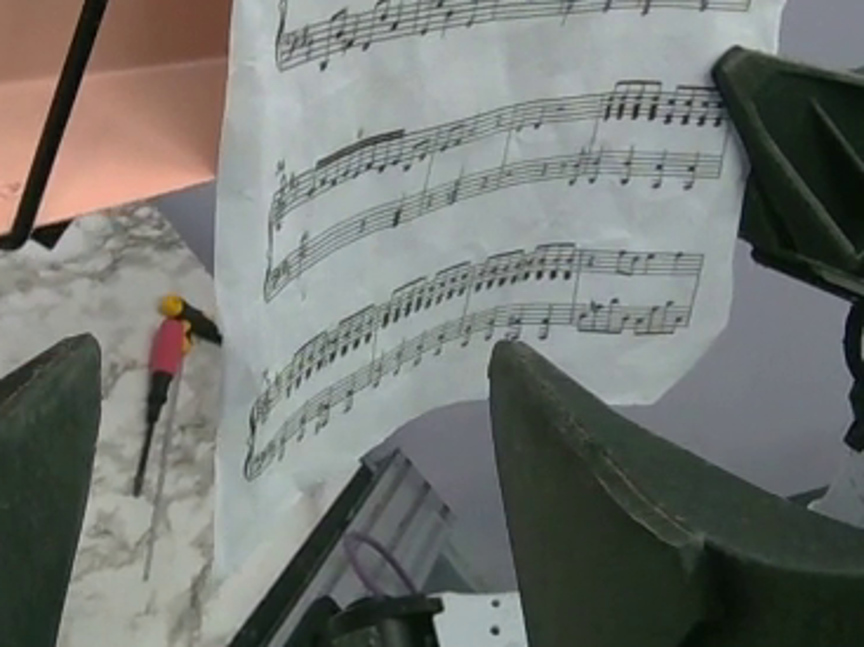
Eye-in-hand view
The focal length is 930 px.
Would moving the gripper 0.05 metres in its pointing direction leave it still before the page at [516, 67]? yes
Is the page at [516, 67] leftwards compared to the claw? no
